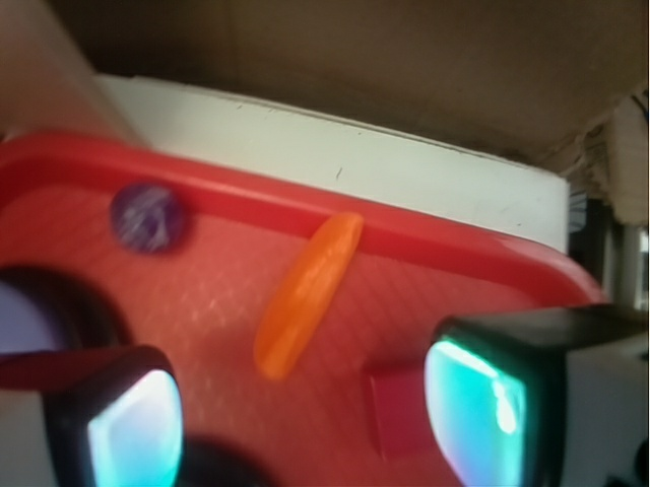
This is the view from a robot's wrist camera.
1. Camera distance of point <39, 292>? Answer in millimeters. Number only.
105
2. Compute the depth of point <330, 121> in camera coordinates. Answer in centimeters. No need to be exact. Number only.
16
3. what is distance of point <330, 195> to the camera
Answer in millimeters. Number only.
129
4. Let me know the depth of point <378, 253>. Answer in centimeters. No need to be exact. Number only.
14
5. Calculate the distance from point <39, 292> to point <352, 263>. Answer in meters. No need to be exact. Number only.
0.11
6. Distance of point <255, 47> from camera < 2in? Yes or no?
No
